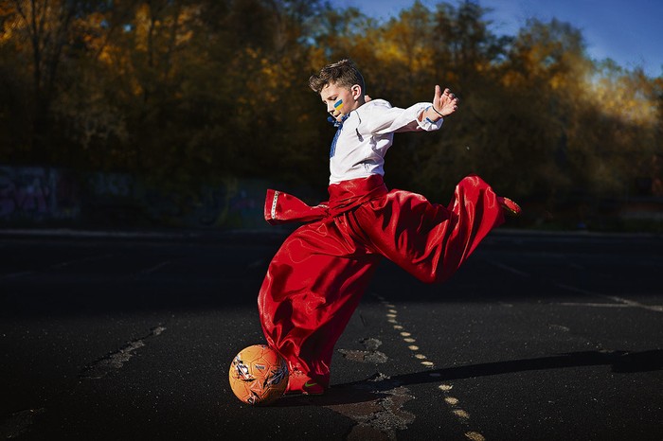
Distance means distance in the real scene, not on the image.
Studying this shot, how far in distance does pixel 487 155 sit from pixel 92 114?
18.9m

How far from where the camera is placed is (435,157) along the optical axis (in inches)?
1559

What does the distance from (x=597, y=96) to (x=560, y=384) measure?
40132mm

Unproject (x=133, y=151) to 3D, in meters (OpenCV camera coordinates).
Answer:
(-7.60, -2.63, 31.66)

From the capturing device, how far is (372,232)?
181 inches

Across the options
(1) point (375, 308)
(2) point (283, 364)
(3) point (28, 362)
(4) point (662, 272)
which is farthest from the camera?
(4) point (662, 272)

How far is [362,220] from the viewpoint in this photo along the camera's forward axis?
4.61m

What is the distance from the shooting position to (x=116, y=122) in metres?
29.2

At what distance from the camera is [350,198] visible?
15.2 feet

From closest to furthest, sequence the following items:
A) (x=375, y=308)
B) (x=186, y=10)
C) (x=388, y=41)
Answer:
(x=375, y=308) → (x=186, y=10) → (x=388, y=41)

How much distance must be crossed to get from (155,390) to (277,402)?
731 mm

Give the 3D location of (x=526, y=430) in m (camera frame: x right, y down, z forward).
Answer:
(0.96, 1.03, 4.07)

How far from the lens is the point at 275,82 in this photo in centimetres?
3741

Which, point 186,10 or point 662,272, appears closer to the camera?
point 662,272

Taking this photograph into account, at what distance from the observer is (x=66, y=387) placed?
4816 mm

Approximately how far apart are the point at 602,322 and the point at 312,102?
29.7 meters

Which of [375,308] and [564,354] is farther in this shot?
[375,308]

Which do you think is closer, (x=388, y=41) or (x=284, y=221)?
(x=284, y=221)

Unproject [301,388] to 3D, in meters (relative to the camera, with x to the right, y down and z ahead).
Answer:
(-0.17, 0.95, 4.70)

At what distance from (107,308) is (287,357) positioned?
4318 millimetres

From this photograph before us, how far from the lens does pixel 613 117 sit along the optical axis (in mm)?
42156

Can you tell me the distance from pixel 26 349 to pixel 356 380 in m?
2.54

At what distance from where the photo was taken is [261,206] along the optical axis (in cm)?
3462
